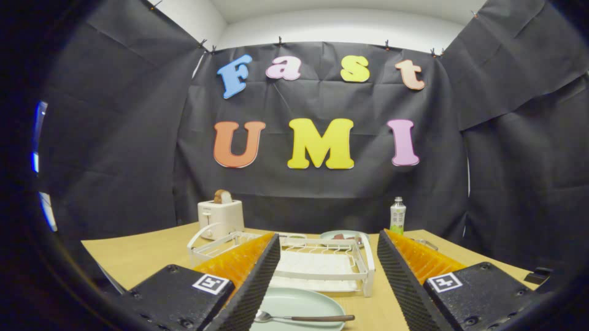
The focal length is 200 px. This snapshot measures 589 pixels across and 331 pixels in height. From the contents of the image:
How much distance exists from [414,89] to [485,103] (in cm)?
46.9

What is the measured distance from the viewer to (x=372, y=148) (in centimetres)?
96.8

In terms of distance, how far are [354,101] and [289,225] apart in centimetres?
84.1

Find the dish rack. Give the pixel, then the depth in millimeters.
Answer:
(324,262), 477 millimeters

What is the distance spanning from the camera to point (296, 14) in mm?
1314

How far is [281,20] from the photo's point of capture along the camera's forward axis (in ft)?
4.348

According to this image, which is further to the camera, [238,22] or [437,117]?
[238,22]

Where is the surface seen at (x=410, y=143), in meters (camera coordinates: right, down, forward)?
(0.626, -0.133, 0.935)

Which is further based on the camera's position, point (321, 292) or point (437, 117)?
point (437, 117)

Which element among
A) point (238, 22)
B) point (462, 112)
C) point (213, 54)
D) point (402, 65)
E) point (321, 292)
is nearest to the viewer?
point (321, 292)

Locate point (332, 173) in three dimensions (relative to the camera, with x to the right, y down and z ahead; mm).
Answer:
(188, 45, 982)

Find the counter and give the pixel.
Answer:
(134, 257)

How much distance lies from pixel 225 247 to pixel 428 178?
1.028m

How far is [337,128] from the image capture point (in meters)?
1.012

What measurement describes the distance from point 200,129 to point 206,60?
0.623 meters

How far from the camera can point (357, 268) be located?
0.424 meters

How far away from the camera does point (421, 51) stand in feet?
3.289

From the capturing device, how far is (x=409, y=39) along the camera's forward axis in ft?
3.414

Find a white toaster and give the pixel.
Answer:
[220,217]

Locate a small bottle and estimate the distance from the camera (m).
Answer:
[397,216], 0.633 m

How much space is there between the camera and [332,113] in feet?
3.354
